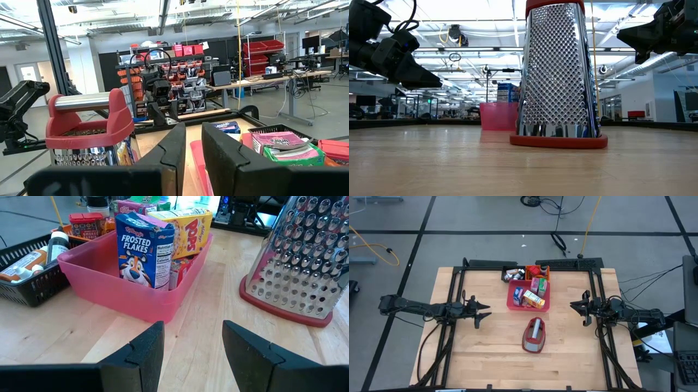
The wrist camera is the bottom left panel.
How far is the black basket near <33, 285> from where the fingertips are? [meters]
I estimate 0.246 meters.
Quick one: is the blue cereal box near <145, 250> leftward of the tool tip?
yes
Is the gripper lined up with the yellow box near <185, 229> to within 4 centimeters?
no
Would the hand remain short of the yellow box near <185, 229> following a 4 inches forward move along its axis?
yes
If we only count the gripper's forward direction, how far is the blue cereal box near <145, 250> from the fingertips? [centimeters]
The blue cereal box near <145, 250> is 14.5 centimeters ahead.
